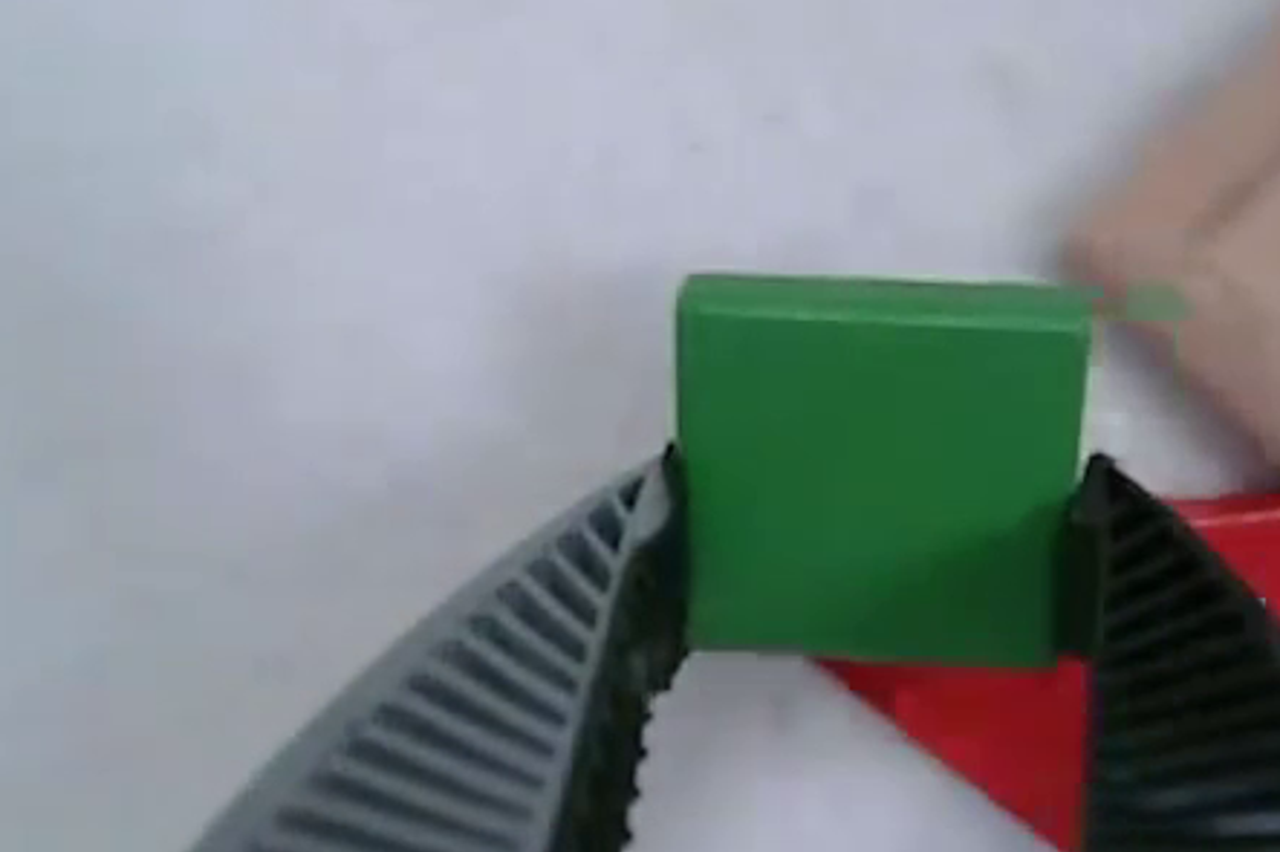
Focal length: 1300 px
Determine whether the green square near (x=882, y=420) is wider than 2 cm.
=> Yes
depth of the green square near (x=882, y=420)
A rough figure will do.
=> About 11 cm
